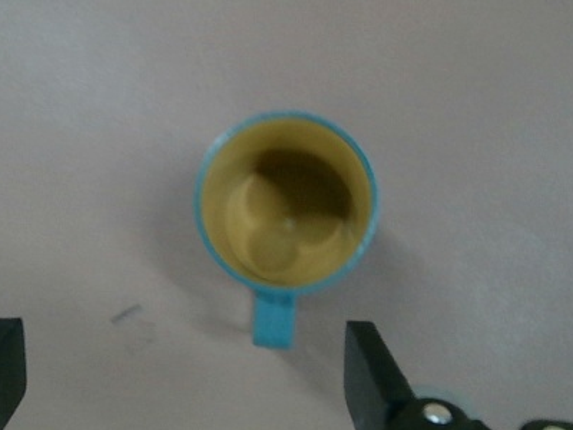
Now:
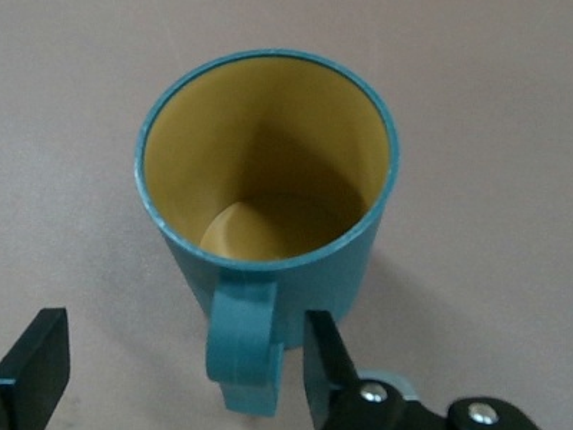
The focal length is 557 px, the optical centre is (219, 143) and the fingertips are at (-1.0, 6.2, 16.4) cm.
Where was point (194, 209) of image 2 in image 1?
[223, 193]
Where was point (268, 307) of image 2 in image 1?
[292, 308]
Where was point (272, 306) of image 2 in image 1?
[295, 307]
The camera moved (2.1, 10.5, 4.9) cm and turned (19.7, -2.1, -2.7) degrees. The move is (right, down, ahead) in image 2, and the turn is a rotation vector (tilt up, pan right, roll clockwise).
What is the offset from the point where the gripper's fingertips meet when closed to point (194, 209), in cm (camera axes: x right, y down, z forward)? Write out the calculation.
In image 1: (223, 193)
Lens distortion: small
Without the rotation = (223, 193) rotated by (-19.7, 2.1, 2.7) degrees = (238, 401)
Parallax in y = 401 - 209 = 192 px
Pixels from centre = 401 - 143 = 258 px
Depth = (focal length * move down - pixels from centre * move ahead) / parallax = (557 * 10.5 - 258 * 4.9) / 192 = (5848.5 - 1264.2) / 192 = 4584.3 / 192 = 23.9 cm
Right of the camera = (x - centre x) * depth / focal length = (194 - 219) * 23.9 / 557 = -1.1 cm
Down from the camera = (y - centre y) * depth / focal length = (209 - 143) * 23.9 / 557 = 2.8 cm
Offset = (right, down, depth) - fingertips = (-1.1, 2.8, 23.9) - (-1.0, 6.2, 16.4) = (-0.1, -3.4, 7.5) cm
Between the fingers? no
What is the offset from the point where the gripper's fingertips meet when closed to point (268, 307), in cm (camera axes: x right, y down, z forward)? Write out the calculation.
In image 1: (292, 308)
Lens distortion: small
Without the rotation = (292, 308) rotated by (-19.7, 2.1, 2.7) degrees = (314, 557)
Parallax in y = 557 - 307 = 250 px
Pixels from centre = 557 - 143 = 414 px
Depth = (focal length * move down - pixels from centre * move ahead) / parallax = (557 * 10.5 - 414 * 4.9) / 250 = (5848.5 - 2028.6) / 250 = 3819.9 / 250 = 15.3 cm
Right of the camera = (x - centre x) * depth / focal length = (268 - 219) * 15.3 / 557 = 1.3 cm
Down from the camera = (y - centre y) * depth / focal length = (307 - 143) * 15.3 / 557 = 4.5 cm
Offset = (right, down, depth) - fingertips = (1.3, 4.5, 15.3) - (-1.0, 6.2, 16.4) = (2.3, -1.7, -1.1) cm
Between the fingers? maybe
